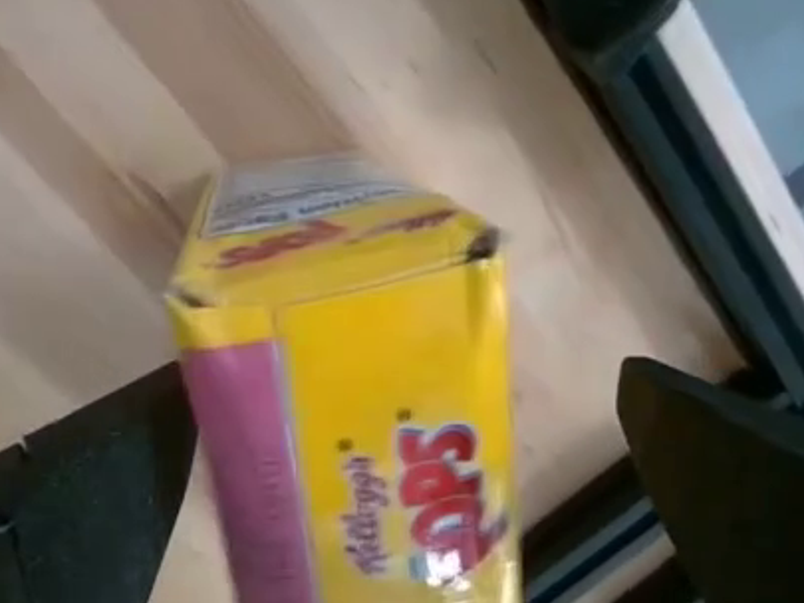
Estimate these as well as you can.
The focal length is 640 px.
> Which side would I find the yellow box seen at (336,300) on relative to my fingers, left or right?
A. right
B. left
B
